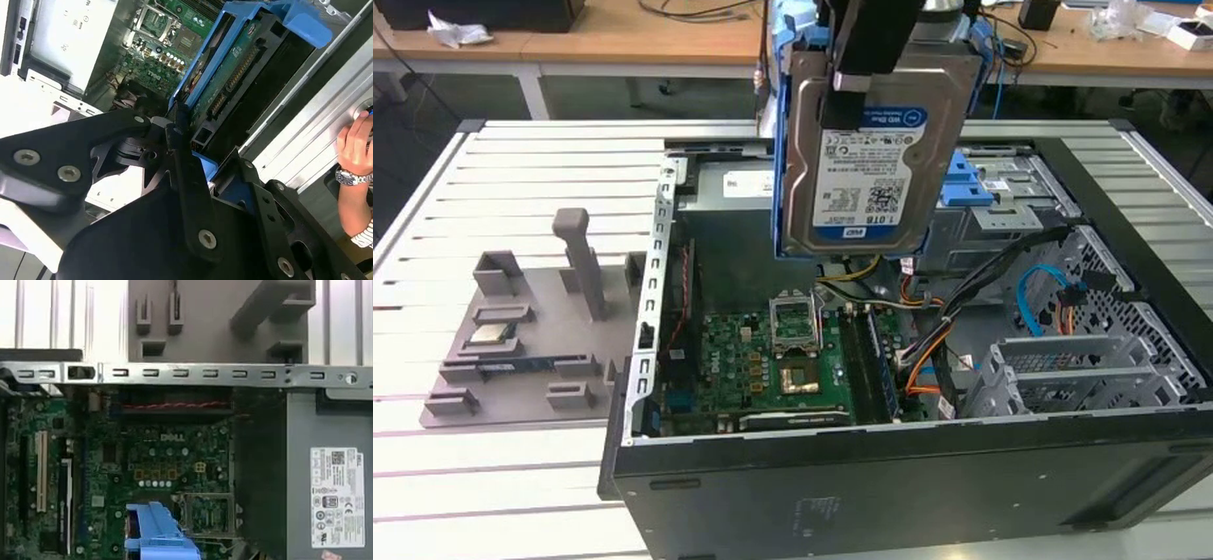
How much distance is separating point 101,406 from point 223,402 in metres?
0.16

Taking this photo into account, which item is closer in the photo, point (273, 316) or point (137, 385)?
point (137, 385)

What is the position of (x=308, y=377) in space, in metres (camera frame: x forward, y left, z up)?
(0.332, -0.091, 0.031)

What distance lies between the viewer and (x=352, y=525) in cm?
33.9

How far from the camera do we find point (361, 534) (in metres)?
0.34

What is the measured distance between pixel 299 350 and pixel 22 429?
311 millimetres

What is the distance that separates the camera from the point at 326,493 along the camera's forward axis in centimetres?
33.9

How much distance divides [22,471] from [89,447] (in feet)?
0.25

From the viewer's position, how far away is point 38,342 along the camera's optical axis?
472 mm

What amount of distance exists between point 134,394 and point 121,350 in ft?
0.59

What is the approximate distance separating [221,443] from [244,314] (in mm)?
139

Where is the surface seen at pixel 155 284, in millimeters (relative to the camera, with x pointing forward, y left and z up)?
(493, 37, 155)

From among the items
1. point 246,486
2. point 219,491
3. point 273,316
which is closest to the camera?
point 246,486

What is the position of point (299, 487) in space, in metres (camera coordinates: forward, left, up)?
(0.336, -0.087, -0.053)

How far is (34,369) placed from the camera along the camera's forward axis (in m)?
0.30

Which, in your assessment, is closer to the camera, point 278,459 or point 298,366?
point 298,366

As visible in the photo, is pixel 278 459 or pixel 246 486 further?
pixel 246 486

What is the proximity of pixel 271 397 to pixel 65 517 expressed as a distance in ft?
0.69

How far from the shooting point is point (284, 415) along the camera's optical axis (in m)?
0.35

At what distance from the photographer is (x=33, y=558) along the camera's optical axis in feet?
1.40

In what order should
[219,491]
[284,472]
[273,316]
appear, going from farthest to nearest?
[273,316], [219,491], [284,472]

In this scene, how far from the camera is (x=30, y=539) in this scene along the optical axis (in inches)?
16.87

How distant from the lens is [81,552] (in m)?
0.43
